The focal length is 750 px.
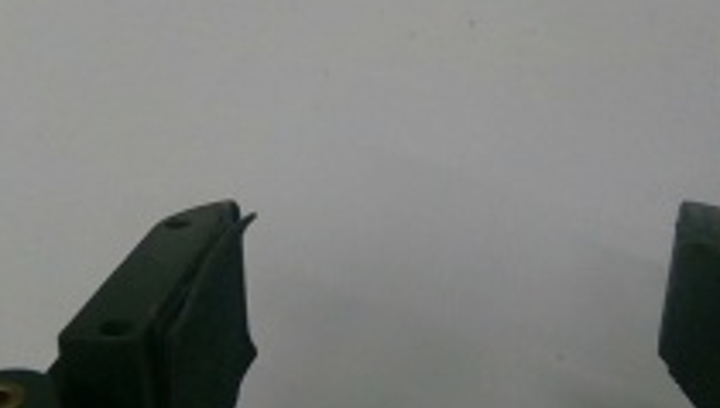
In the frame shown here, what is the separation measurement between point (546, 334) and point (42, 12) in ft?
0.532

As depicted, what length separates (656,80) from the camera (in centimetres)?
15.4

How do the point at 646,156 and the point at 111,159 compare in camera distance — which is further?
the point at 111,159

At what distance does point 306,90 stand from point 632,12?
0.249 ft

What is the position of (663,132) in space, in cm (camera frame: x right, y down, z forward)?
(6.0, -1.4, 14.5)

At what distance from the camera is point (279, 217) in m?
0.149

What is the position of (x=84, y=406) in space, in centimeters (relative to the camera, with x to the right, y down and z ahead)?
(-2.5, 1.9, 6.9)

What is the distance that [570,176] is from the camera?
142 mm

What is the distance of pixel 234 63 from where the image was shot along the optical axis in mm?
180

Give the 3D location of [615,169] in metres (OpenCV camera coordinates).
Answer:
(0.049, -0.007, 0.142)

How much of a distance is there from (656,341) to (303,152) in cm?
7.9

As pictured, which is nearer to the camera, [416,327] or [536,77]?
[416,327]

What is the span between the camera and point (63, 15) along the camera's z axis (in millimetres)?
205

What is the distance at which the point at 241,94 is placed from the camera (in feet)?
0.568

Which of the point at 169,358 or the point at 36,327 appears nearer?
the point at 169,358

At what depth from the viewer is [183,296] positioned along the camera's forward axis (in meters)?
0.077

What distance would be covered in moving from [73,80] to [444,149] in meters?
0.095

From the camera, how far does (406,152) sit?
153 mm

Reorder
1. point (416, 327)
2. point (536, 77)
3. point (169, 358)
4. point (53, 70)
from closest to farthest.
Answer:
point (169, 358), point (416, 327), point (536, 77), point (53, 70)

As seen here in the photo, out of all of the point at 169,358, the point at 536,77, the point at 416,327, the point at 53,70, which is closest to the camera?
the point at 169,358

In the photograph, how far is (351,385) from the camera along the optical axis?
124 mm

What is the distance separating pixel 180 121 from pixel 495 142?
2.79 inches

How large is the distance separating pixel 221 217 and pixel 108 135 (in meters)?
0.090
